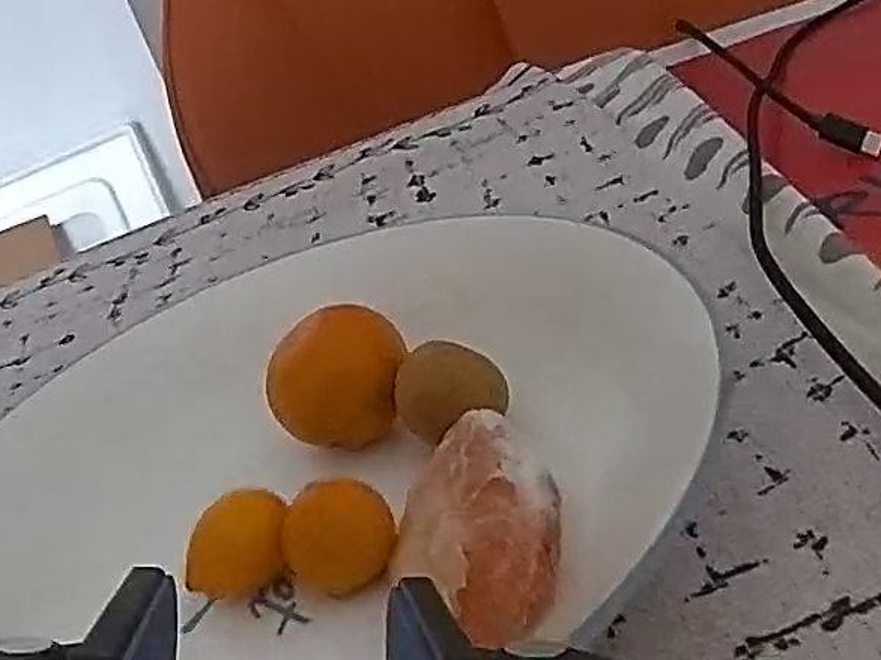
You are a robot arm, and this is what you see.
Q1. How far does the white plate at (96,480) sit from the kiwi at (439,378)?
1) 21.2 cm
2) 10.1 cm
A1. 2) 10.1 cm

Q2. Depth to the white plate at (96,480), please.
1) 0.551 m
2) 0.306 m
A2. 2) 0.306 m

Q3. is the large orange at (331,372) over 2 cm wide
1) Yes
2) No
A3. 1) Yes

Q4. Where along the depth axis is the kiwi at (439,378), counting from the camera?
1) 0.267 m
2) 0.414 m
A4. 1) 0.267 m

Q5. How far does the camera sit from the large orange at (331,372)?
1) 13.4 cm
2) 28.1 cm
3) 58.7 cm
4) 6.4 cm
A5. 2) 28.1 cm

